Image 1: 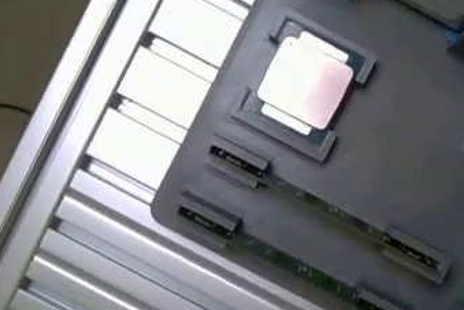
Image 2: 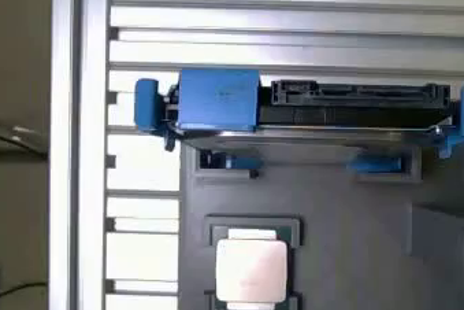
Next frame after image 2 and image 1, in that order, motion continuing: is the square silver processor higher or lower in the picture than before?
higher
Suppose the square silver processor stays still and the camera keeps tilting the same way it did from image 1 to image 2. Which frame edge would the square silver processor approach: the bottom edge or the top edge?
the bottom edge
